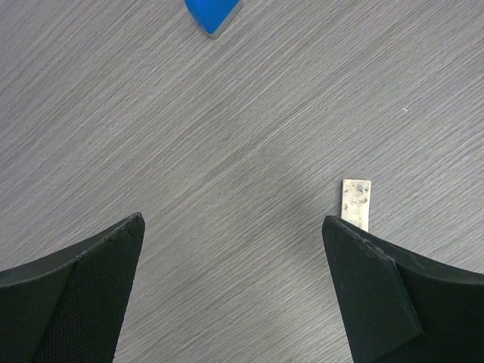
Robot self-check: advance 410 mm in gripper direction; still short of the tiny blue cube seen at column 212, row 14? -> No
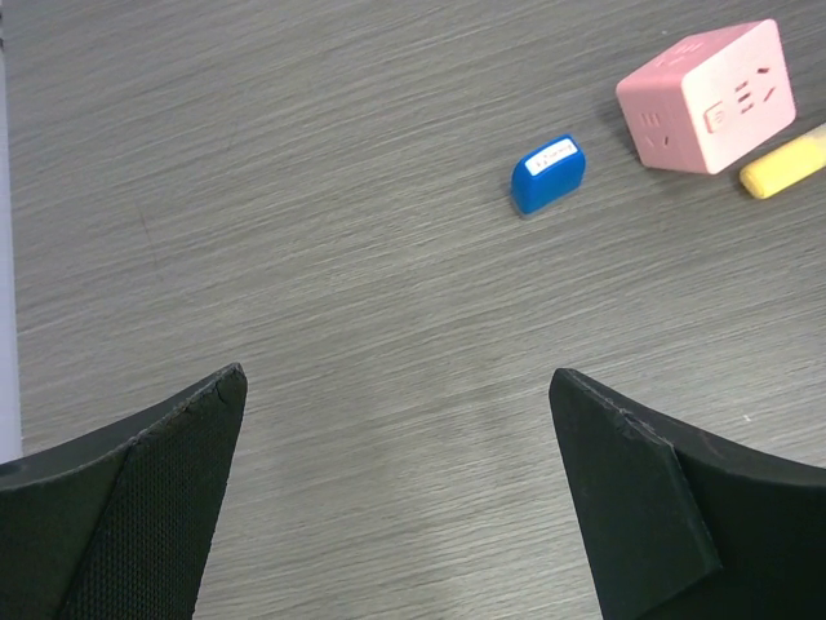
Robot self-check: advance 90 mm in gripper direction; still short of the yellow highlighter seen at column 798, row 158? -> Yes
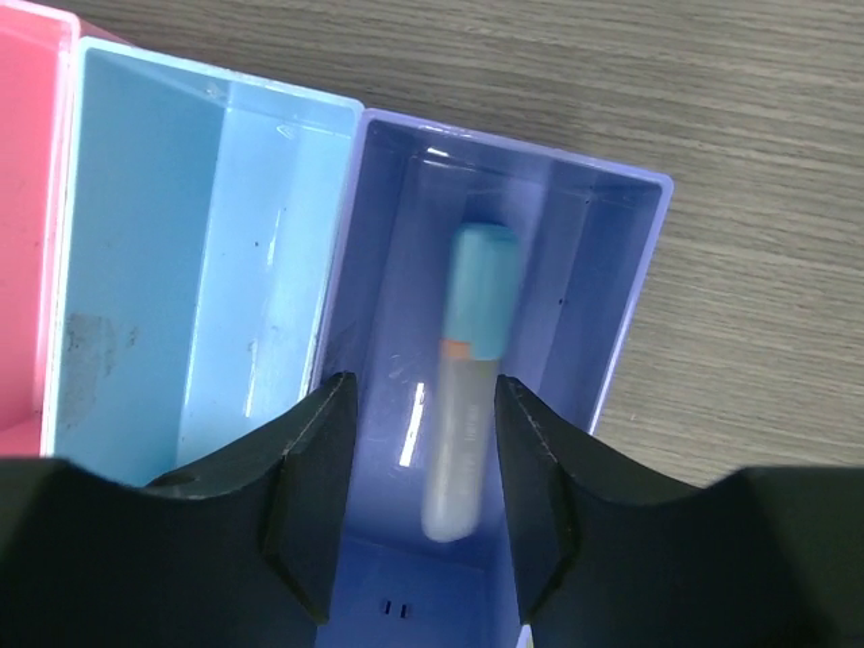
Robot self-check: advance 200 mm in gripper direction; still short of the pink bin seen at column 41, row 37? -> No
